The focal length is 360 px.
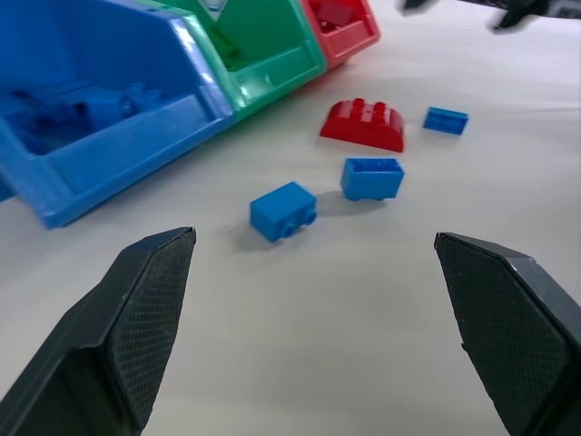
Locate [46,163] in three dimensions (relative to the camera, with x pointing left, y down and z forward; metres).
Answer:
(0.103, -0.024, 0.150)

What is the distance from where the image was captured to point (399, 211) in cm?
20.5

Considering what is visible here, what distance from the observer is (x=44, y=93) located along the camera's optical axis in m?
0.24

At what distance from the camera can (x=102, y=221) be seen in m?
0.18

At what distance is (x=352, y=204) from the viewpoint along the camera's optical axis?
0.678 feet

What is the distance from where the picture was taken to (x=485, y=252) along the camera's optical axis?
81 mm

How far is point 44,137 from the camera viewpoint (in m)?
0.22

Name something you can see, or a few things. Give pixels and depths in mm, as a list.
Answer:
- red block (364, 124): 251 mm

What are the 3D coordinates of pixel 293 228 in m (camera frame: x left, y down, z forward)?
(-0.002, 0.005, 0.179)

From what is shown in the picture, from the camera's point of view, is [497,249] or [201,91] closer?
[497,249]

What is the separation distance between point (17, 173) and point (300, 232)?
130 millimetres

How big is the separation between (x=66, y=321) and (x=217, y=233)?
0.12 meters

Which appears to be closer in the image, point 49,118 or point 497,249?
point 497,249

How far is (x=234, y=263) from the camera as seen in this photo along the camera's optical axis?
0.552 ft

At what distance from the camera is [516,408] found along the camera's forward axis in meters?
0.07

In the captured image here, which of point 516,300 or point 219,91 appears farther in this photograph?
point 219,91

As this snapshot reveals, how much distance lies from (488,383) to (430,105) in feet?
0.92
